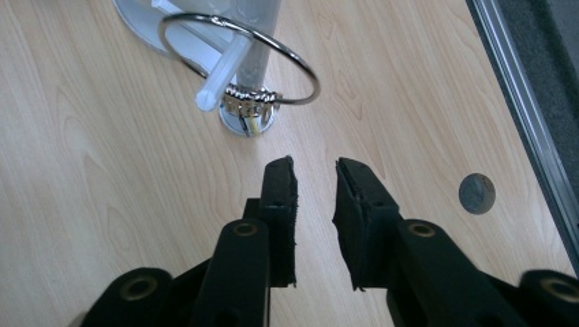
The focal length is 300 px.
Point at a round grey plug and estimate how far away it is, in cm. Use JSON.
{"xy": [477, 192], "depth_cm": 35.6}
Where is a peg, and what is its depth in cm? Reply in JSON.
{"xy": [223, 72], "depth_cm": 10.4}
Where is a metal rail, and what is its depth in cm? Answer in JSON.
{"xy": [525, 102], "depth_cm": 102.9}
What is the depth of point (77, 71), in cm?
29.0
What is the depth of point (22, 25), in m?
0.28
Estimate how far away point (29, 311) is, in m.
0.27
